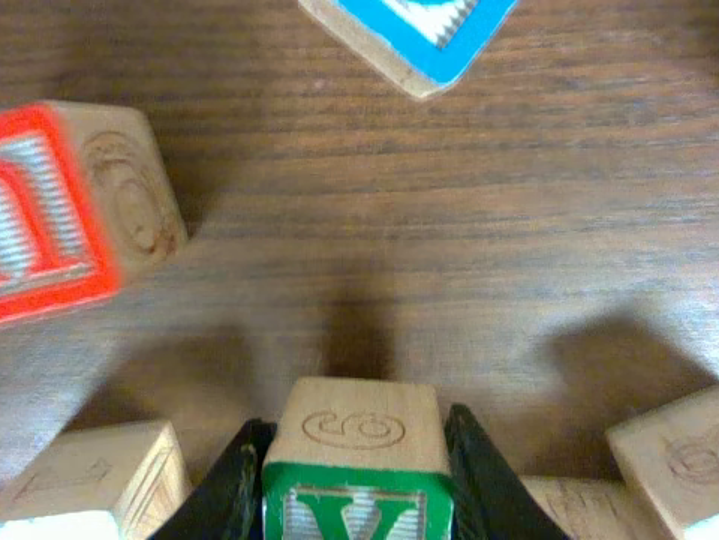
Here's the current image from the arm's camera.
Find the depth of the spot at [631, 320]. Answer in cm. 11.1 cm
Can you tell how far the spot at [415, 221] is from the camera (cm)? 10.6 cm
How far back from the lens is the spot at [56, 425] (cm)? 11.9 cm
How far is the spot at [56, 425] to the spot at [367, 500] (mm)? 87 mm
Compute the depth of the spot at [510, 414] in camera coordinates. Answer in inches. 4.6 in
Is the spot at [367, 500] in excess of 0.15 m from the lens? No
